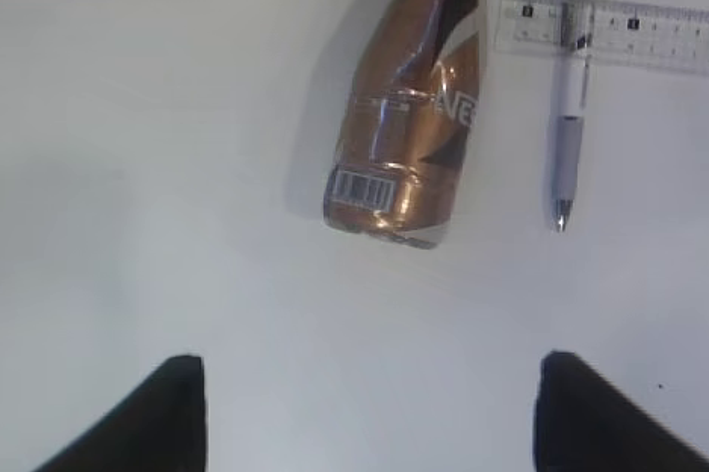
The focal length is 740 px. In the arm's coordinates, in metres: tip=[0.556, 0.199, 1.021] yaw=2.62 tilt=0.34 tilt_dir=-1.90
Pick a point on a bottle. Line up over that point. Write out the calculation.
Bottle: at (408, 117)
Where the gripper would land: (398, 259)
Error right in the image: about 0.005 m
Error up in the image: about 0.065 m
Image right, in the arm's axes = (cos(yaw), sin(yaw)) = (cos(2.62), sin(2.62)) = (-0.867, 0.498)
Image up, in the arm's axes = (-sin(yaw), cos(yaw)) = (-0.498, -0.867)
Move = error right * image right + error up * image up = 0.005 * (-0.867, 0.498) + 0.065 * (-0.498, -0.867) = (-0.037, -0.054) m
Target = tip + move = (0.556, 0.199) + (-0.037, -0.054) = (0.519, 0.145) m
Distance to move = sqrt((-0.037)^2 + (-0.054)^2) = 0.065 m
Lined up already (within 0.02 m)? 0.065 >= 0.02, so no
